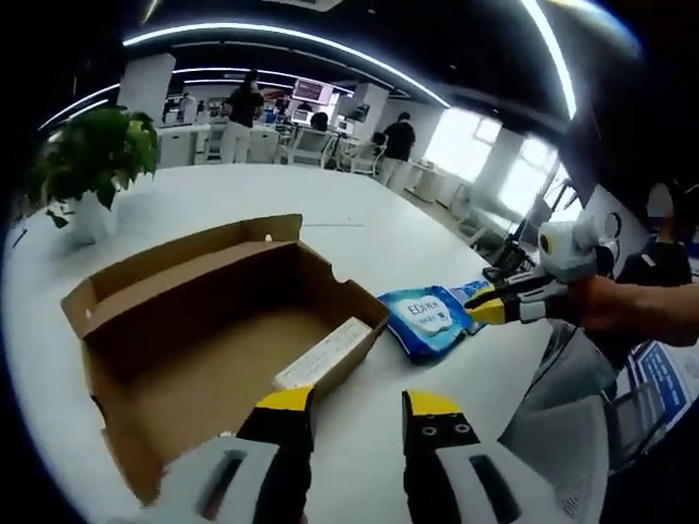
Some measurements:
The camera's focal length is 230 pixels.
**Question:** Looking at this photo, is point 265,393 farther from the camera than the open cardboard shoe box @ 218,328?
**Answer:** no

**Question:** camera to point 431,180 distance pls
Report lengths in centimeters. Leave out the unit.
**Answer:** 411.3

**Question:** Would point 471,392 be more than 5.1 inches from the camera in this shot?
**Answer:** yes

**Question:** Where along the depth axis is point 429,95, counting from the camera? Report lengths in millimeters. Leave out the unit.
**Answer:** 3487

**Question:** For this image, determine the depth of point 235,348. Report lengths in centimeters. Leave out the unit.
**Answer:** 23.6

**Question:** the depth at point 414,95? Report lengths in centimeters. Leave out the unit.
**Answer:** 398.4

